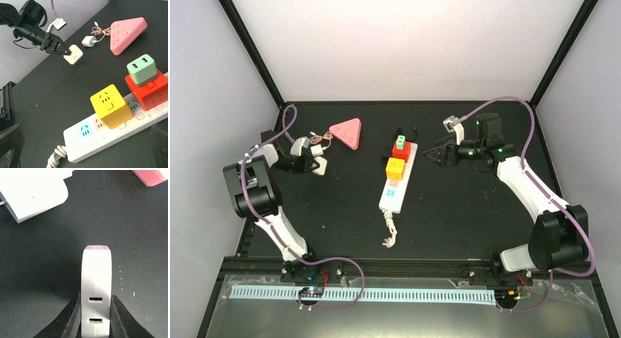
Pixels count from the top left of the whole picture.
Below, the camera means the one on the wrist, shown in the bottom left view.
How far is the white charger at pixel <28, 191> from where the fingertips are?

approx. 8.8 cm

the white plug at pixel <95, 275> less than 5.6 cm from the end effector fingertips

yes

